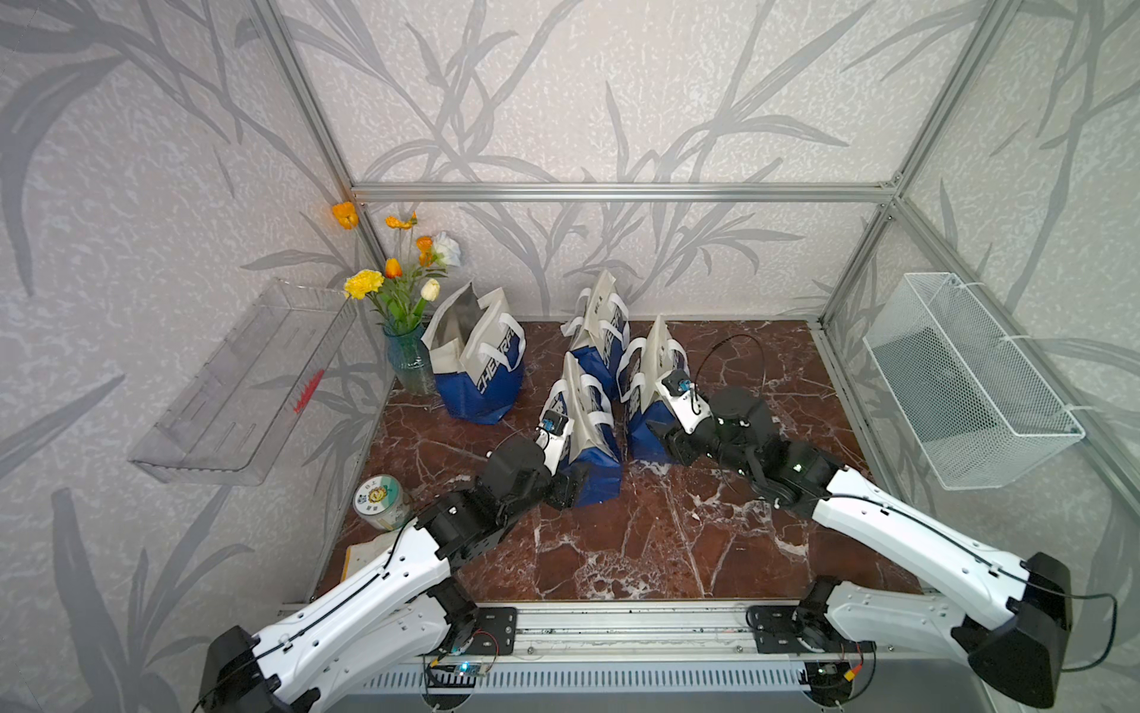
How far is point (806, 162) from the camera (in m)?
0.94
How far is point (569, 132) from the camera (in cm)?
89.0
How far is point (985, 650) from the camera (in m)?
0.42
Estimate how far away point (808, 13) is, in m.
0.74
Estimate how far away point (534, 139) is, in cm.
89.8
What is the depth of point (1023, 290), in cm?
70.4
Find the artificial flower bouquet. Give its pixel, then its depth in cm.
(399, 295), 93.2 cm
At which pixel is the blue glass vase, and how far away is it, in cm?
(409, 356), 98.9 cm
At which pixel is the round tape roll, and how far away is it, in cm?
(380, 501), 81.5 cm
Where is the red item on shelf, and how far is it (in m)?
(307, 393), 0.684 m
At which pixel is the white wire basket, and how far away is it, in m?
(996, 429), 0.609 m
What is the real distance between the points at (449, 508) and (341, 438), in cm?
57.0
